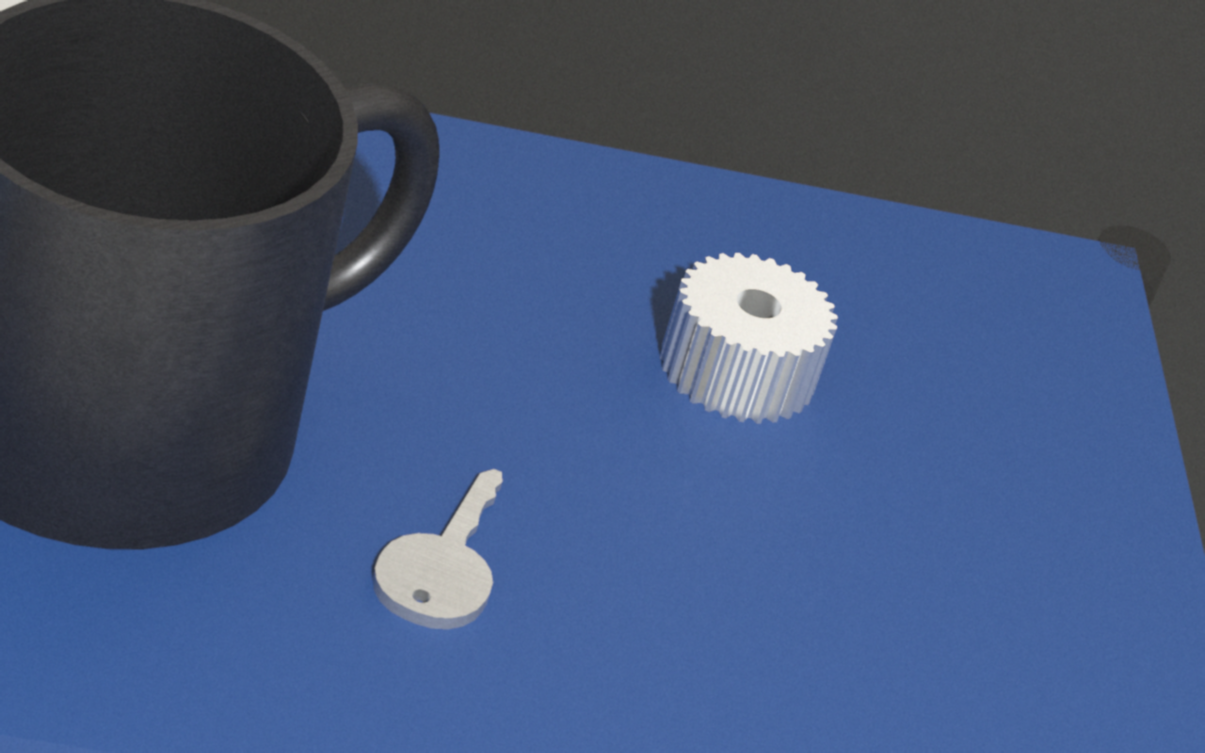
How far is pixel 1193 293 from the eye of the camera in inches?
43.70

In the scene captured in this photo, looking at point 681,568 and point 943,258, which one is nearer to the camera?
point 681,568

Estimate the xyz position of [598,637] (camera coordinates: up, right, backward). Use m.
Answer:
(-0.055, -0.001, -0.604)

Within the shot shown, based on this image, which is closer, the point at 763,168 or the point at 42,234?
the point at 42,234

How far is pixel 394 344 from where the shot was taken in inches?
26.13

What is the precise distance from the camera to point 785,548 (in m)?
0.639

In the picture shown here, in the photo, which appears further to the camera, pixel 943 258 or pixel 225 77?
pixel 943 258

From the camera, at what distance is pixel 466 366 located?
0.663 m

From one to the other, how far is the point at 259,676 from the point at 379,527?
0.177 ft

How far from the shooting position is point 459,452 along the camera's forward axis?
0.639 m

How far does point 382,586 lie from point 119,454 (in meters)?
0.062

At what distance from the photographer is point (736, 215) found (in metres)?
0.735

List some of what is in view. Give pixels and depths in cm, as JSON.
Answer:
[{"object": "gear", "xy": [747, 338], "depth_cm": 66.1}, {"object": "key", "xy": [440, 568], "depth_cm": 60.4}]

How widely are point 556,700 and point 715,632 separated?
0.044 m

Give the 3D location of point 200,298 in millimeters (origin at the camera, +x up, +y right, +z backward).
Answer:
(15, -78, -553)

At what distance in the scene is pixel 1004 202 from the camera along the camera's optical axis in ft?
3.886

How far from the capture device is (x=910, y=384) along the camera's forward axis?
696 mm

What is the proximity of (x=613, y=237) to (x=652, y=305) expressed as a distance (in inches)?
1.05
